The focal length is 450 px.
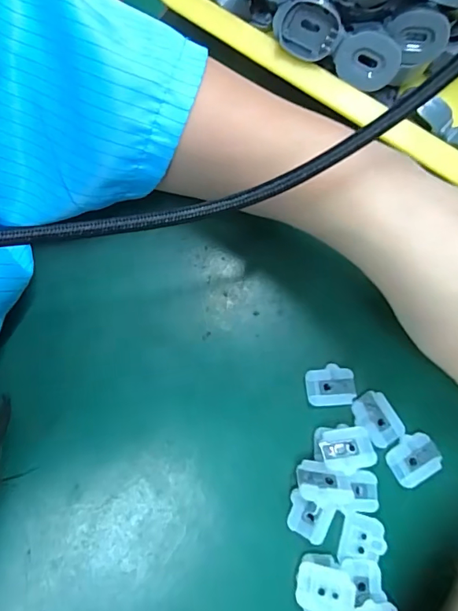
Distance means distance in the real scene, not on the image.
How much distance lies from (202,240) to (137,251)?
0.111 ft

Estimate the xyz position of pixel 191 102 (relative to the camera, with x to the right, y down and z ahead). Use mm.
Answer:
(-15, -81, 166)

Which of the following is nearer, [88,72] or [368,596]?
[88,72]

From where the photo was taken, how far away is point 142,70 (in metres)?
0.160

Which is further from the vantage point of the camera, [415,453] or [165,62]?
[415,453]

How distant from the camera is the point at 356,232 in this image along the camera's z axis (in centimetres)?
16.0

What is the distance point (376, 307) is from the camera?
0.765 ft

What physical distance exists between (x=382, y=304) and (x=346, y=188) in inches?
3.56

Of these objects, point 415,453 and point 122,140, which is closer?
point 122,140

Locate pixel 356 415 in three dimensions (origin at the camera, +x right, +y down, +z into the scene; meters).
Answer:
(0.055, 0.045, 0.224)

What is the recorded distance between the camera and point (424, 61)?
0.213m

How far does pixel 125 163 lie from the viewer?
0.573ft

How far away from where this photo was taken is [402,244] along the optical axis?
6.16 inches

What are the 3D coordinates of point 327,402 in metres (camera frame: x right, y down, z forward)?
(0.042, 0.039, 0.222)

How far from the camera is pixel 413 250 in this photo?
0.156 metres

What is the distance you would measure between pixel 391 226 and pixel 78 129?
4.87 inches

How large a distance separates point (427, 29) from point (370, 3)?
0.098ft

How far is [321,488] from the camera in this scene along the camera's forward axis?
0.207 meters

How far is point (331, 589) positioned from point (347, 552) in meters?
0.015

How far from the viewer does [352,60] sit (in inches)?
7.92

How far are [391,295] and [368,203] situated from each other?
0.114ft
